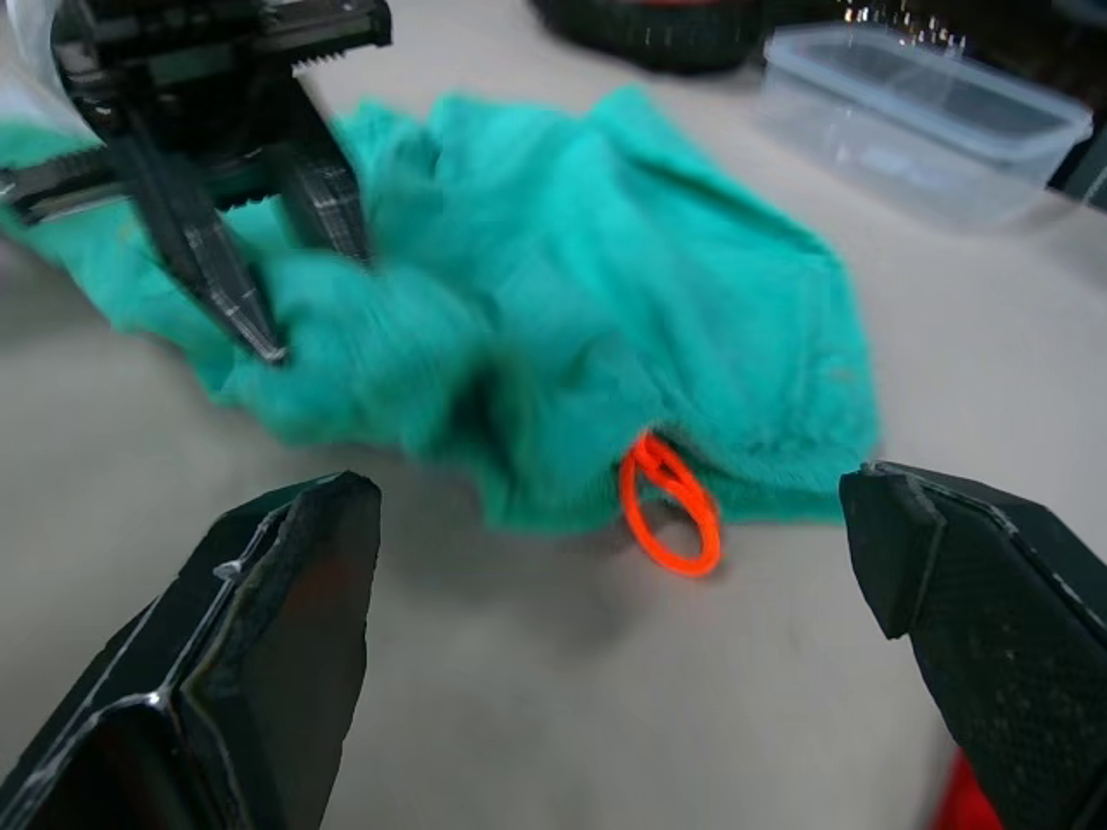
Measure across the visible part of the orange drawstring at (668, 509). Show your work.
True size ≈ 2.8 cm
Opposite edges: (635, 535), (700, 485)
Size in the image = √((700 − 635)² + (535 − 485)²) = 82 px
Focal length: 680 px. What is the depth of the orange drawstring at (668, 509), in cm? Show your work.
Depth = focal length × true size ÷ size in the image = 680 × 2.8 ÷ 82 = 23.2 cm
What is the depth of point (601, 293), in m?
0.296
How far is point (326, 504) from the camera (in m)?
0.081
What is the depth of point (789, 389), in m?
0.273
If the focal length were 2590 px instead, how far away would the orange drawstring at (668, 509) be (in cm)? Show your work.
Depth = focal length × true size ÷ size in the image = 2590 × 2.8 ÷ 82 = 88.4 cm
